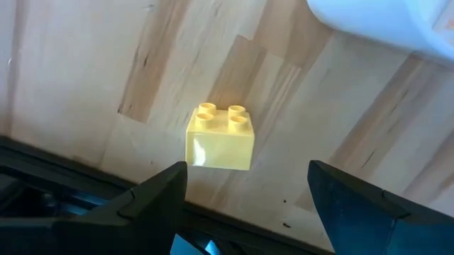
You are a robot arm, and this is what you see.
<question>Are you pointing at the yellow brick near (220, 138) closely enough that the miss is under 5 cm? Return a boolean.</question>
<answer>true</answer>
